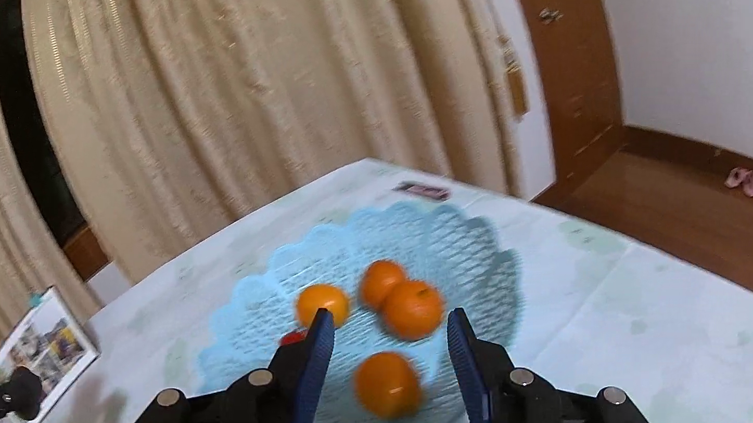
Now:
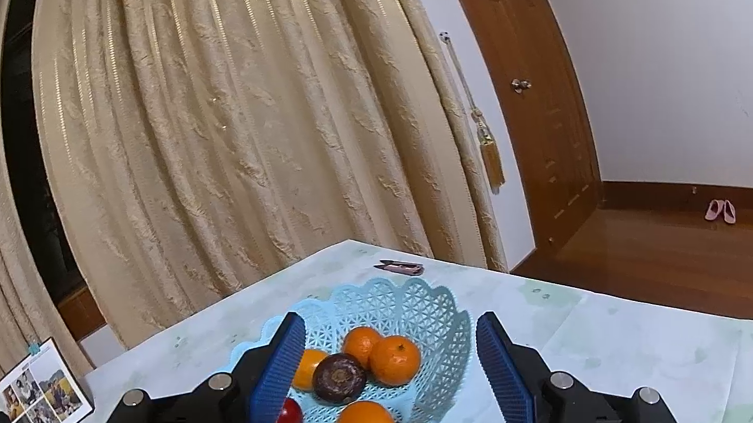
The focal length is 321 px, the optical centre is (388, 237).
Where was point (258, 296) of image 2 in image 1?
[268, 220]
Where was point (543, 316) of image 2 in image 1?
[586, 263]
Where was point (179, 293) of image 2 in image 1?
[186, 220]
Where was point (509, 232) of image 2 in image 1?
[530, 162]
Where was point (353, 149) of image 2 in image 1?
[371, 66]
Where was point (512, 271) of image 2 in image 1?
[530, 203]
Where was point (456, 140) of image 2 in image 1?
[481, 63]
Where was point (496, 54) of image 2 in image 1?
out of view
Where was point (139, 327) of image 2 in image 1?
[144, 259]
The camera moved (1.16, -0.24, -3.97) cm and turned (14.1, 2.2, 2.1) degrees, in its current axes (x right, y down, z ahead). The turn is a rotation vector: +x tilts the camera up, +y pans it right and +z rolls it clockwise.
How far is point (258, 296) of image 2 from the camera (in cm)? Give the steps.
In image 1: (268, 220)
Lens distortion: too large to triangulate
Depth by eye ≈ 52.4 cm
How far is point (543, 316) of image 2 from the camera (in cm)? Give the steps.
In image 1: (586, 263)
Lens distortion: too large to triangulate
Depth by eye ≈ 24.4 cm
